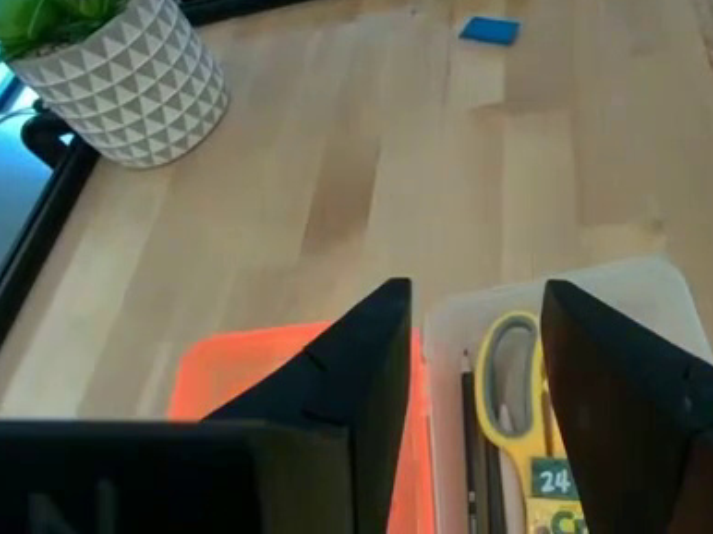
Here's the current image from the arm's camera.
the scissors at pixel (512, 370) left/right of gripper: right
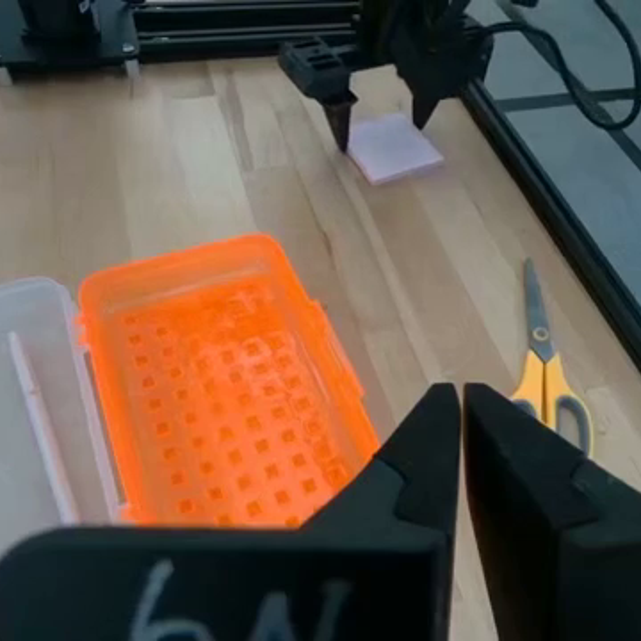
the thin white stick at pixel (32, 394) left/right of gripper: left
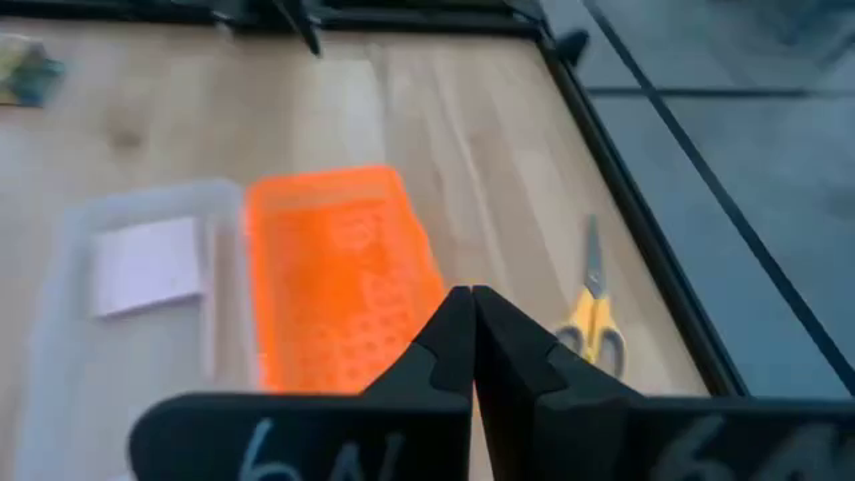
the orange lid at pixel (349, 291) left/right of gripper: left
